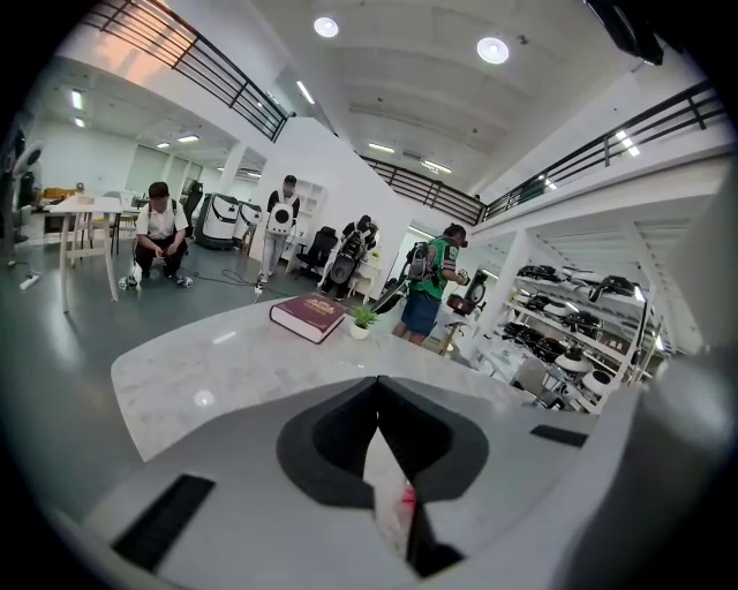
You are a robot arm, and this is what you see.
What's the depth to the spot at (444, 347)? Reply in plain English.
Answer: Close to 220 centimeters.
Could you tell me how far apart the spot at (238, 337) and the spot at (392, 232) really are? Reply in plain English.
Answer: Approximately 348 centimeters.
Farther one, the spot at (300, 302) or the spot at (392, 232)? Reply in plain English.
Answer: The spot at (392, 232).
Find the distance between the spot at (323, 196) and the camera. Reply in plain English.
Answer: It's roughly 328 centimeters from the lens.
